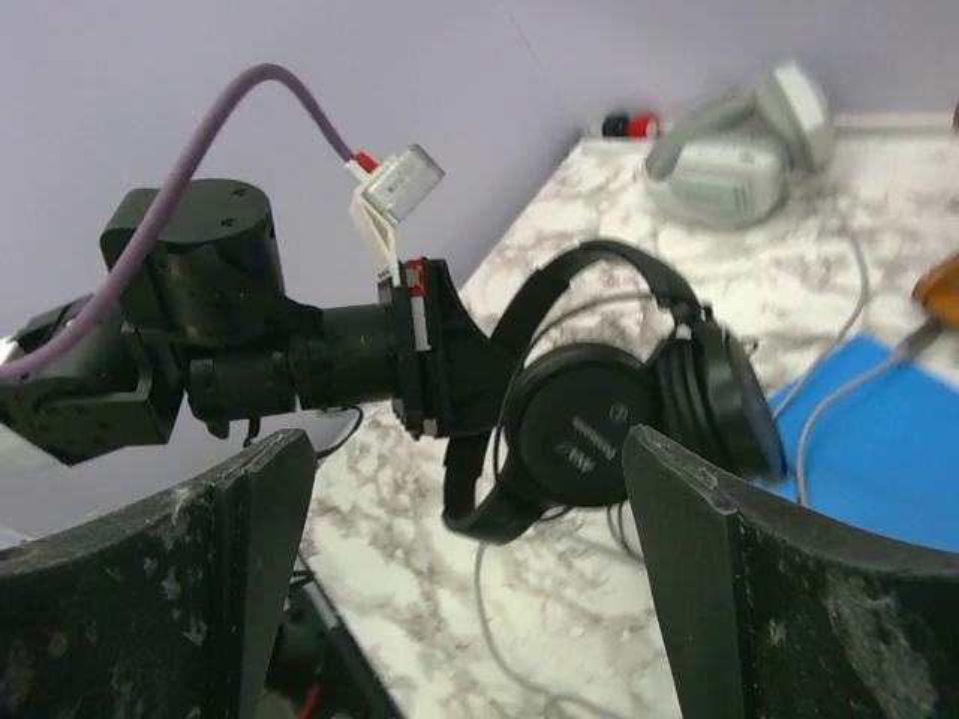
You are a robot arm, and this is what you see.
With the blue folder located at [884, 448] as reference, camera depth of the black headphones located at [574, 403]: closer.
On the horizontal axis of the image, the gripper is positioned relative to the black headphones located at [574, 403] on the left.
Best lateral move for the gripper to clear the blue folder located at [884, 448]: left.
